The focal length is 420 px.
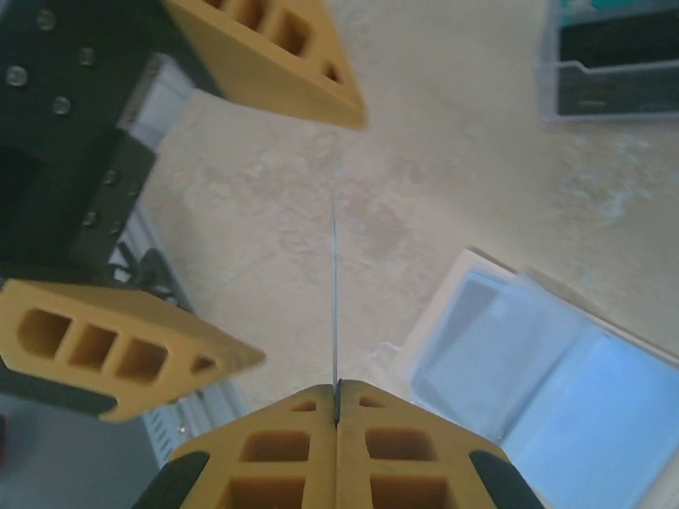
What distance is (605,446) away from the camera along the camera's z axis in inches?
8.59

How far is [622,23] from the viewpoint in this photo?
8.97 inches

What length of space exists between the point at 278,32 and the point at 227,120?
44.3cm

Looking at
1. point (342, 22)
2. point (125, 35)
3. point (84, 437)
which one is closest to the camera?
point (125, 35)

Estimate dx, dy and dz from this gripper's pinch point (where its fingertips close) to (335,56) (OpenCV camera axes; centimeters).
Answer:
(-0.1, -8.9, 2.4)

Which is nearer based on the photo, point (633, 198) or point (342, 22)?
point (633, 198)

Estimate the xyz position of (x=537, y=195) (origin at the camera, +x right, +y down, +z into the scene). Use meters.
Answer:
(0.134, -0.038, 0.278)

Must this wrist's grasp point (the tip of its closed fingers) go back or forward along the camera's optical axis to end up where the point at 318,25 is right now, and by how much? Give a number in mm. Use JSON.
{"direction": "forward", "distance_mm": 22}

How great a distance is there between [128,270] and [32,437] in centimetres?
29.7

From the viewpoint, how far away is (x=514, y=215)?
0.28 meters

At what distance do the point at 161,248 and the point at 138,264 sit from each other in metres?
0.04

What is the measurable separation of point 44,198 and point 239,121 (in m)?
0.41

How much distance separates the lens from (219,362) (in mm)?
109

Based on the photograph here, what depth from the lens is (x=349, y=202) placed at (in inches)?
14.66

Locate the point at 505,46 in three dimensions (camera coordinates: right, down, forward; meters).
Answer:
(0.131, -0.160, 0.323)

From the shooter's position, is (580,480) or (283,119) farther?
(283,119)

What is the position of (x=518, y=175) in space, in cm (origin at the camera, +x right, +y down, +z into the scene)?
(12.6, -5.3, 29.0)

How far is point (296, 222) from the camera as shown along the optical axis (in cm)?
40.5

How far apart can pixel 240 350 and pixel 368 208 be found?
0.26 metres

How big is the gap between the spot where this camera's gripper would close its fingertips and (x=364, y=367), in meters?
0.23

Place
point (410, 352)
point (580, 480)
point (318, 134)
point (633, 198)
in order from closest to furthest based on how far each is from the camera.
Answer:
point (580, 480), point (633, 198), point (410, 352), point (318, 134)

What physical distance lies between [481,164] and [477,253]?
68 millimetres

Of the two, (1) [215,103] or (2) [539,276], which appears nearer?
(2) [539,276]

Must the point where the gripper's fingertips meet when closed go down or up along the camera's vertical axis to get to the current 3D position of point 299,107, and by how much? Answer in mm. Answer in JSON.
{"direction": "up", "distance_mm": 81}

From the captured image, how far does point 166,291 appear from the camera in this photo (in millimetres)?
488

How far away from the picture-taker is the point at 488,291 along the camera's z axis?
0.909ft

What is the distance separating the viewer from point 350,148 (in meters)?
0.39
